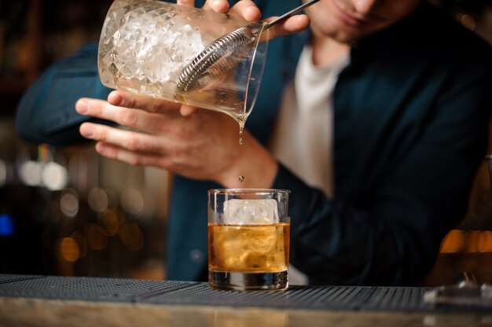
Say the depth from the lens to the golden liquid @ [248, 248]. The depth is 0.903 metres.
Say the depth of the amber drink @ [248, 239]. The depth is 0.902 metres.
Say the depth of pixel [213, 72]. The depth is 0.919 metres.
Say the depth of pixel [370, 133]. The depth is 1.339 metres.
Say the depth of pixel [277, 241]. The depth is 0.912 metres.
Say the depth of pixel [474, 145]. The depth is 1.285 metres.
